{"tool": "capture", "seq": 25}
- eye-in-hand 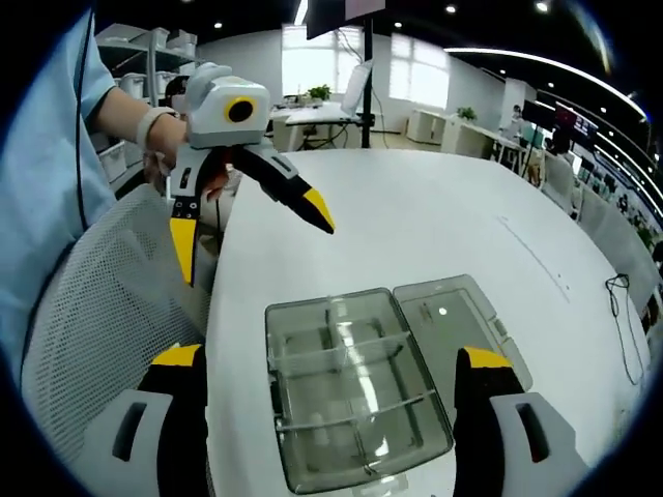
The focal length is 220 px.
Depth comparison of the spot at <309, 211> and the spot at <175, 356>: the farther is the spot at <309, 211>.
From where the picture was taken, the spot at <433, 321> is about 190 millimeters away.
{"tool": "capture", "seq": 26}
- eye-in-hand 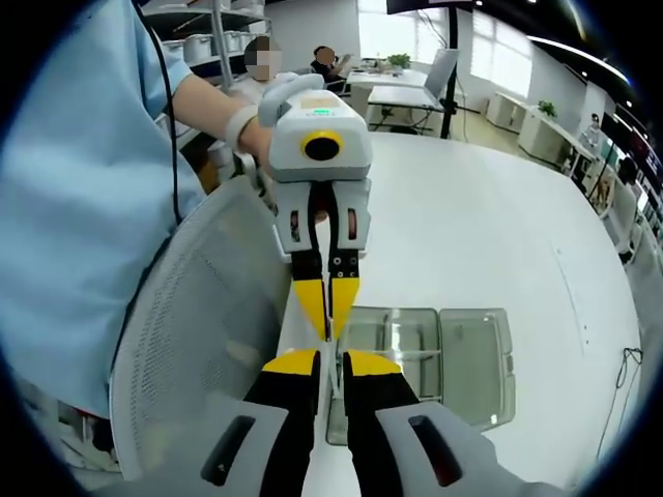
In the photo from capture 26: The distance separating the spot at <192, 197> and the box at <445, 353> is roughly 362 millimeters.
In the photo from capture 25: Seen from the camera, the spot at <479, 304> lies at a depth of 201 millimeters.
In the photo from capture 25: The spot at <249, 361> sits 184 millimeters from the camera.
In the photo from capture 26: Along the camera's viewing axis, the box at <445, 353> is 212 millimeters out.
